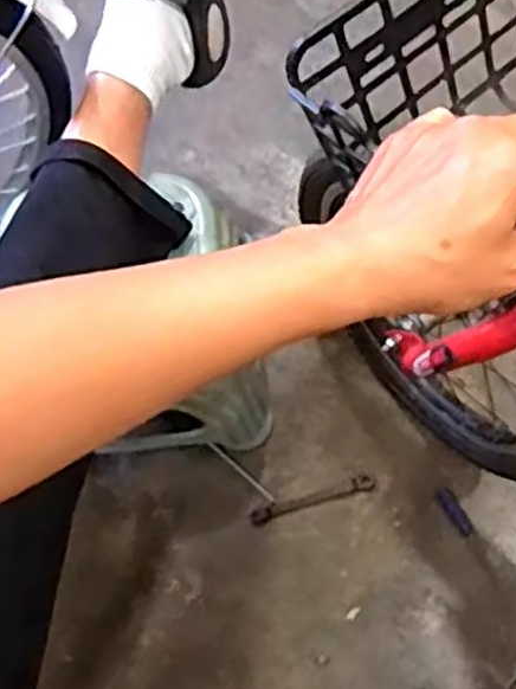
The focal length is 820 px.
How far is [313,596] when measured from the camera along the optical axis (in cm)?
89.5

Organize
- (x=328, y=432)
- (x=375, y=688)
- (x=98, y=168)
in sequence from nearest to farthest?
(x=98, y=168) → (x=375, y=688) → (x=328, y=432)

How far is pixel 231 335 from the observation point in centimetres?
34.9

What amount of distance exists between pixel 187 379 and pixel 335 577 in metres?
0.61

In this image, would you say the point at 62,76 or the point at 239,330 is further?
the point at 62,76

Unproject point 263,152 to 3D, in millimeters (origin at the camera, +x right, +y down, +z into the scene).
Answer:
(7, -250, 1068)

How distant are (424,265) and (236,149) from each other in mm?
750

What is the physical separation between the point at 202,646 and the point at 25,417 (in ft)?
2.09

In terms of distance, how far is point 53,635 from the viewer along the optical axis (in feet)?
2.94

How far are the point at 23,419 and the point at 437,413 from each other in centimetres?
63.2

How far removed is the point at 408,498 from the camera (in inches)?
36.83

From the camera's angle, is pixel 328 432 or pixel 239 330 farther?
pixel 328 432

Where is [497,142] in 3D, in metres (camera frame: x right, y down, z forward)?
(0.107, -0.090, 0.361)

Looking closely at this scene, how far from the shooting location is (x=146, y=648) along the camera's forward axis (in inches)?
34.98

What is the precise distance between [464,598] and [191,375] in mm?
661

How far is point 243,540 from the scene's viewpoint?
0.92 m

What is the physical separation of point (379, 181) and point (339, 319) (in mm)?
71

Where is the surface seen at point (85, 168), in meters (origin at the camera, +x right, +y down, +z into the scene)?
(-0.152, -0.156, 0.737)

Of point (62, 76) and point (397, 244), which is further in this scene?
point (62, 76)

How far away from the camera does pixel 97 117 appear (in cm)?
77.6

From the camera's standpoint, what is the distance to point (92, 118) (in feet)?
2.54

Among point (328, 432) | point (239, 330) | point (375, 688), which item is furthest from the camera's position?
point (328, 432)

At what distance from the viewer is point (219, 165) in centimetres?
106.8
